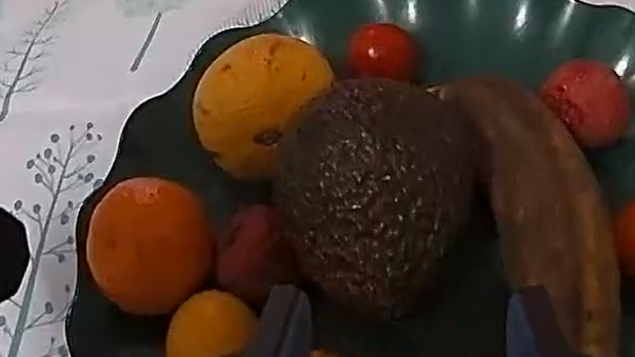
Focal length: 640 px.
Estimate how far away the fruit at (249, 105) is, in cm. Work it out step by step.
Physical span: about 4.9 cm
Opposite edges: (215, 157), (294, 38)
Apparent span = sqrt((294 - 215)^2 + (157 - 38)^2) = 143 px
Depth = focal length * physical span / apparent span = 640 * 4.9 / 143 = 21.9 cm
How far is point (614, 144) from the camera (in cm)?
22.3
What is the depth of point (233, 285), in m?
0.194
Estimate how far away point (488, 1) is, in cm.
26.2
